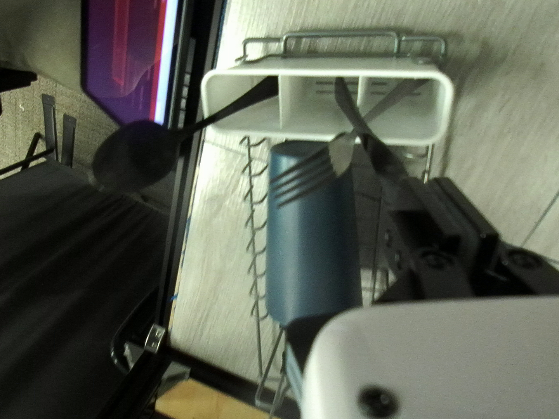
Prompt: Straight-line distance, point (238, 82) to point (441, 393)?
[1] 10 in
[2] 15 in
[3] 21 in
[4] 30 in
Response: 1

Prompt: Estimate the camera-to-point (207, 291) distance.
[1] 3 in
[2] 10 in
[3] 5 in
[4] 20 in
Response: 4

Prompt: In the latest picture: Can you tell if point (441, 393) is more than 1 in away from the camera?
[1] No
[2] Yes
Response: 2

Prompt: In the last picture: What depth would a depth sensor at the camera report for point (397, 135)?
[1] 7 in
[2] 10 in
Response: 2

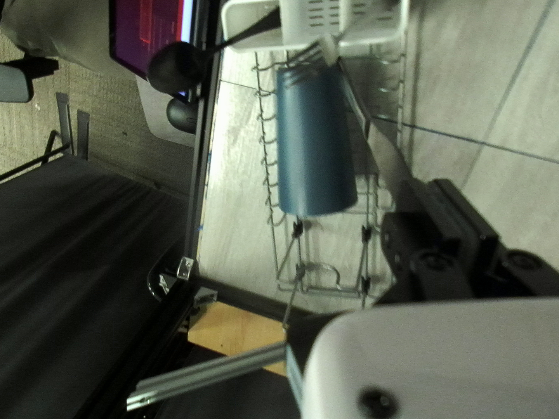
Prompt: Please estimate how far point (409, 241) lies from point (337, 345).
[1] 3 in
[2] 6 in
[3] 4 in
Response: 1

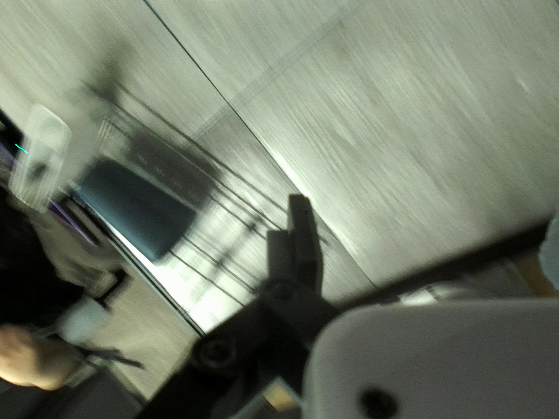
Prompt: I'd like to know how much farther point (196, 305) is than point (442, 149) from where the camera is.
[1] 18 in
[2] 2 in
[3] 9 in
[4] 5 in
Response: 3

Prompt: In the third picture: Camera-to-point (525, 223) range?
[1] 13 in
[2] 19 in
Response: 2

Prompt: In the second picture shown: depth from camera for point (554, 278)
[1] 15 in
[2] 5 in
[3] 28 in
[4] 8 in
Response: 2

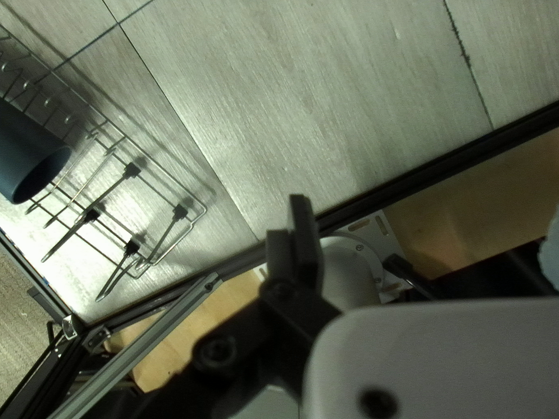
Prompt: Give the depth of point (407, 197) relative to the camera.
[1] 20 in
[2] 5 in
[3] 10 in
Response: 1

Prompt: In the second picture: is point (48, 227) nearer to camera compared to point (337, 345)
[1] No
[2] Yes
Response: 1

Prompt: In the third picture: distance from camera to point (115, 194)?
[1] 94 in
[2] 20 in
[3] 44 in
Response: 2

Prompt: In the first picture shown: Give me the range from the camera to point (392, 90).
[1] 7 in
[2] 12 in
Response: 2

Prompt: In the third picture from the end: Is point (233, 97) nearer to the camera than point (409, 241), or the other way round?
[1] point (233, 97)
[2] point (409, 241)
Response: 2

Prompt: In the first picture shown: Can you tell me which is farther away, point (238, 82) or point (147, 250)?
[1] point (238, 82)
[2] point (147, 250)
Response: 2

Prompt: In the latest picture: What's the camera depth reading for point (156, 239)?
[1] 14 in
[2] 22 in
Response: 2

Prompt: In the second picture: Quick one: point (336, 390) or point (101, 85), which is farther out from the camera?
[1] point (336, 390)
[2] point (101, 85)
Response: 2

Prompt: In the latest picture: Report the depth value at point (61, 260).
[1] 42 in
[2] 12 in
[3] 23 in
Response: 3

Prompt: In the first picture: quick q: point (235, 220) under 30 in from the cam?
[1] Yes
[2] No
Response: 1

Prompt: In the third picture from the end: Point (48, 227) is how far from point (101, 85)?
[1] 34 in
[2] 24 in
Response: 2

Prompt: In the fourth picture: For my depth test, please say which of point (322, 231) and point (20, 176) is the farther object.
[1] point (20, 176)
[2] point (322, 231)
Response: 2

